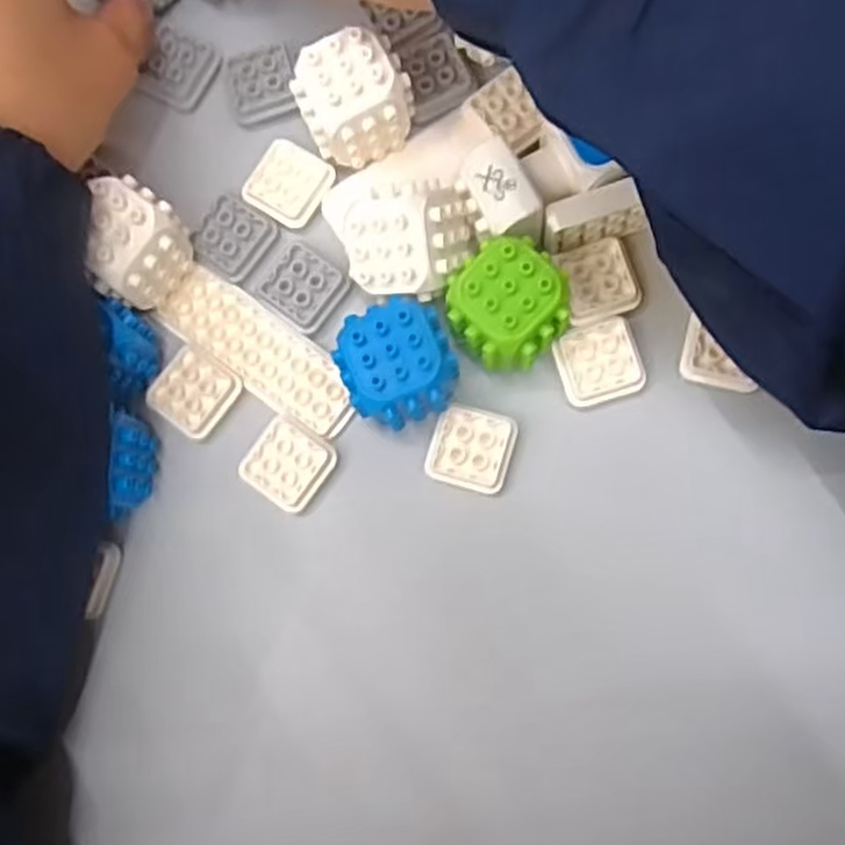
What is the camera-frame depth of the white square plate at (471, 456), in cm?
27.5
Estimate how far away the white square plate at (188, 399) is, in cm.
28.3
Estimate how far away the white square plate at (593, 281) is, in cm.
27.5
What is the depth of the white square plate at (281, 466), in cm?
27.9
